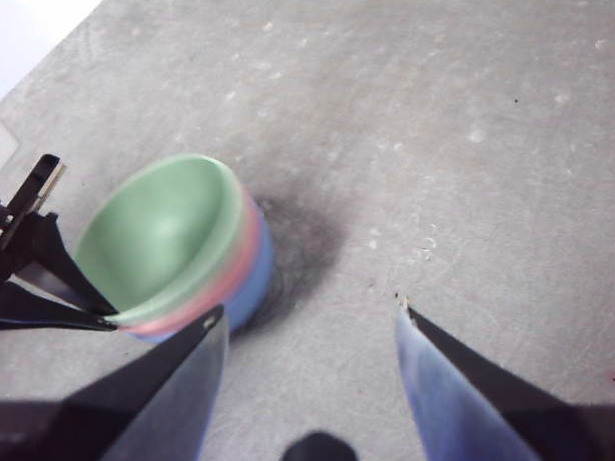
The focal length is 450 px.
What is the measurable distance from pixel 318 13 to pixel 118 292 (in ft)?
1.512

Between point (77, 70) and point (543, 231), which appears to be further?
point (77, 70)

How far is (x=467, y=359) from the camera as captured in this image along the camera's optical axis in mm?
96

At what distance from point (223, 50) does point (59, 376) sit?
0.457 m

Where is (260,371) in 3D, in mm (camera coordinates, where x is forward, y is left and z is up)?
(373, 38, -116)

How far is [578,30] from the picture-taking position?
1.523 feet

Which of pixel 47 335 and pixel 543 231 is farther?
pixel 47 335

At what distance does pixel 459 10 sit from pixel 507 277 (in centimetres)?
35.2

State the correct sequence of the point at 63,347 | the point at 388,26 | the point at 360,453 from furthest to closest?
the point at 388,26 → the point at 63,347 → the point at 360,453

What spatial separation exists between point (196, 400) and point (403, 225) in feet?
1.065

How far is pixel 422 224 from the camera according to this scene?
1.311ft

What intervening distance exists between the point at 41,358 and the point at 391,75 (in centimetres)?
46.8

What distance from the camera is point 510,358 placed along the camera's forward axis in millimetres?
322

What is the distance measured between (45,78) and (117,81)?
164mm

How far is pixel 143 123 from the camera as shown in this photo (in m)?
0.603

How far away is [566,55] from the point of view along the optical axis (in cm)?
45.2

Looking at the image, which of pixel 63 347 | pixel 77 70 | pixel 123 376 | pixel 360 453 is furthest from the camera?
pixel 77 70

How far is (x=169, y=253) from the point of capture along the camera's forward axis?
1.342 feet

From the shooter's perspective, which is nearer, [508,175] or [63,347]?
[508,175]

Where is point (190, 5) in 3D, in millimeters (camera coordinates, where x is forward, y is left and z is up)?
(733, 188, 362)

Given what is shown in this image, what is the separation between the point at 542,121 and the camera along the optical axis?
419 mm

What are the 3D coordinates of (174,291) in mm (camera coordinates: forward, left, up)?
(299, 87, -40)

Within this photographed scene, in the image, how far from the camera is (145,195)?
15.28 inches
